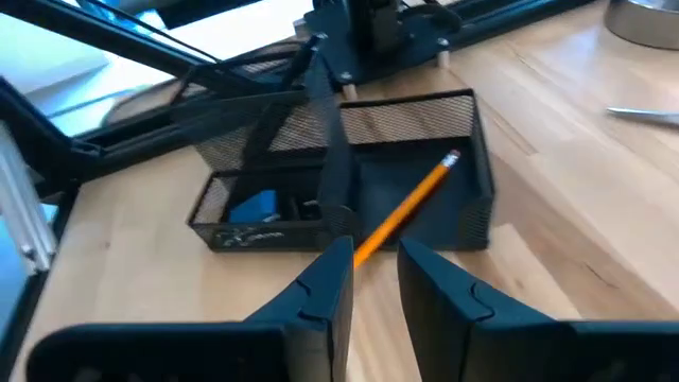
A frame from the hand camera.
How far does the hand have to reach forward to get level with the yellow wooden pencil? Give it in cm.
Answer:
14.4 cm
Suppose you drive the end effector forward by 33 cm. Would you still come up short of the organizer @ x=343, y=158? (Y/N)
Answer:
N
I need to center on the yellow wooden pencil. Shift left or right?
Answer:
right
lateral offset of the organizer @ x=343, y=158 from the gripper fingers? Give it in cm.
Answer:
1.3 cm to the left
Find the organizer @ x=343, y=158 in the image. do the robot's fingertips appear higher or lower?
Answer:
lower
